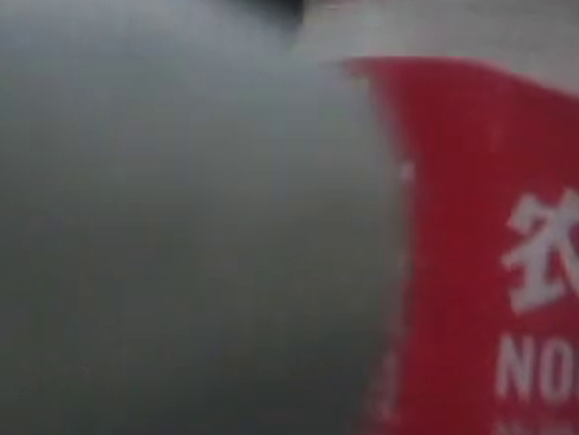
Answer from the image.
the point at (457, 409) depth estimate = 91 millimeters
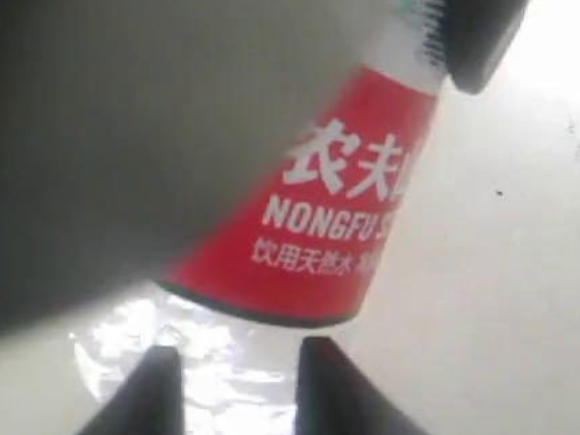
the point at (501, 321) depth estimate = 231 millimeters
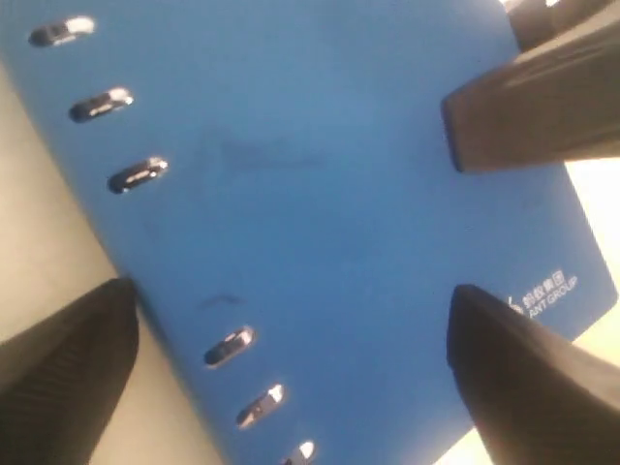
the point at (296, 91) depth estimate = 142 millimeters
